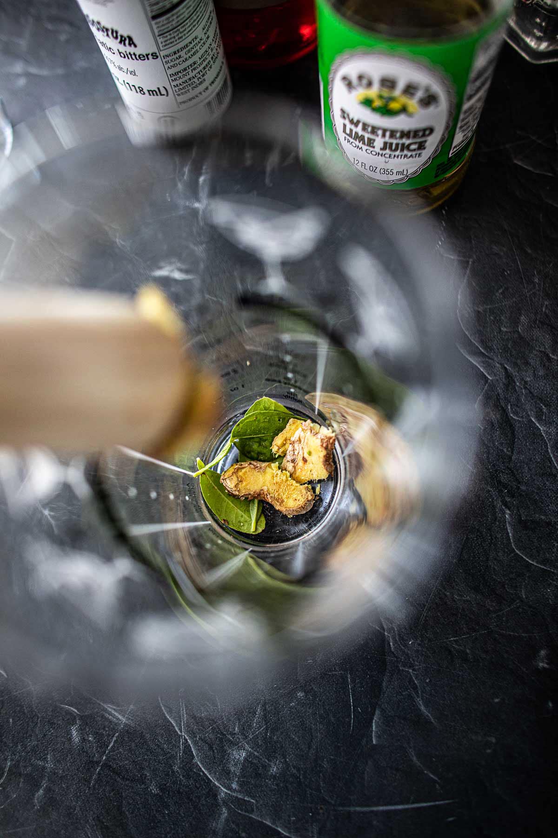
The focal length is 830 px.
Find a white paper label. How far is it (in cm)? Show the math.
Location: (388, 112)
Edges: (355, 50), (420, 171)
Span in pixels = √((420 - 355)² + (171 - 50)²) = 137 px
Real span ≈ 4.3 cm
Depth = focal length · real span / span in pixels = 830 · 4.3 / 137 = 26.1 cm
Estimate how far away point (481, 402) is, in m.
0.304
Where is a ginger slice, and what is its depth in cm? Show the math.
Location: (268, 487)
Edges: (225, 472), (313, 503)
Span in pixels = √((313 - 225)² + (503 - 472)²) = 93 px
Real span ≈ 3.5 cm
Depth = focal length · real span / span in pixels = 830 · 3.5 / 93 = 31.2 cm
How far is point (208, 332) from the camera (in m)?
0.327
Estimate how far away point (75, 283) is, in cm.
31.4
